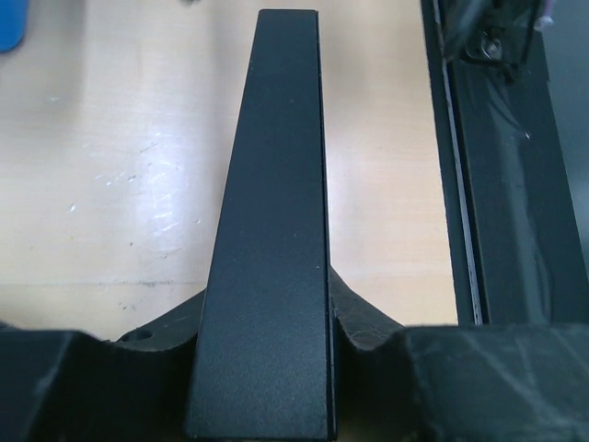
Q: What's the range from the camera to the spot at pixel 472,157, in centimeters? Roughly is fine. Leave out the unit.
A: 36
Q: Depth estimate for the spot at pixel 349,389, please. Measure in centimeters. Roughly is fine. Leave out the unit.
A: 3
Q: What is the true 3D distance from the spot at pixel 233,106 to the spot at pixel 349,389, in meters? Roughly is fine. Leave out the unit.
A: 0.31
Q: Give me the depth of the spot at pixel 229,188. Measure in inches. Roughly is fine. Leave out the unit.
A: 4
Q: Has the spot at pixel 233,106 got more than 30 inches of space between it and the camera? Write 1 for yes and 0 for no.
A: 0
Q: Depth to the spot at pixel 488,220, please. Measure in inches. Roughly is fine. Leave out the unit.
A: 14
